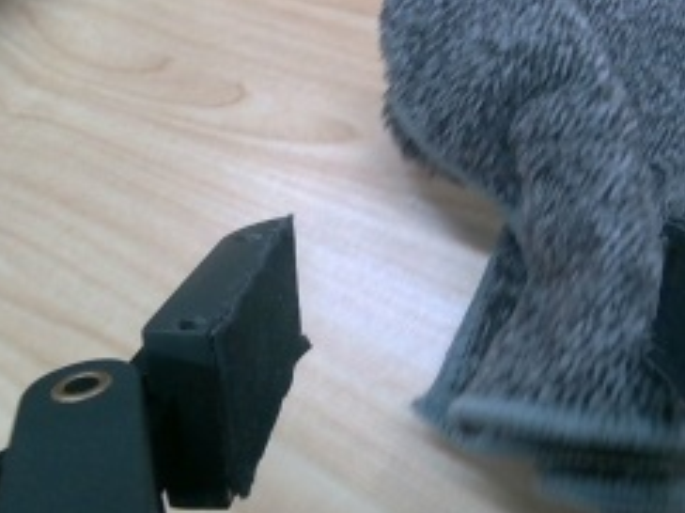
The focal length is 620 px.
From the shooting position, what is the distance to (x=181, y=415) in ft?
0.242

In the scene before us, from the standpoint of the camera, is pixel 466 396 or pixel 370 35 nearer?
pixel 466 396

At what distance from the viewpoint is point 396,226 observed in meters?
0.187

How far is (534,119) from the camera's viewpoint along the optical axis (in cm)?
13.2

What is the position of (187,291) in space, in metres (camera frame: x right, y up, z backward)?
(-0.019, -0.004, -0.081)

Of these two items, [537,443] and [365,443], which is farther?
[365,443]

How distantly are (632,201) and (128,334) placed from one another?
0.497ft

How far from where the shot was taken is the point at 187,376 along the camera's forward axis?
0.072m

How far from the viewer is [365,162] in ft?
0.660

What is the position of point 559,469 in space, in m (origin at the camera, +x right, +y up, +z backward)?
(0.044, -0.044, -0.123)

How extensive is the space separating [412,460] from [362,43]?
14.9cm

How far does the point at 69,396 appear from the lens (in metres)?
0.070

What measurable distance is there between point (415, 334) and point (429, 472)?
3.6cm

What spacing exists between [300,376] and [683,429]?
0.350ft

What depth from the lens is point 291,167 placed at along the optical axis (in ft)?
0.686

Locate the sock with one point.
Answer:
[596, 252]

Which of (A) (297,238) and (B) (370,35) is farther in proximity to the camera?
(B) (370,35)

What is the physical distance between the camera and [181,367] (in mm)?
72
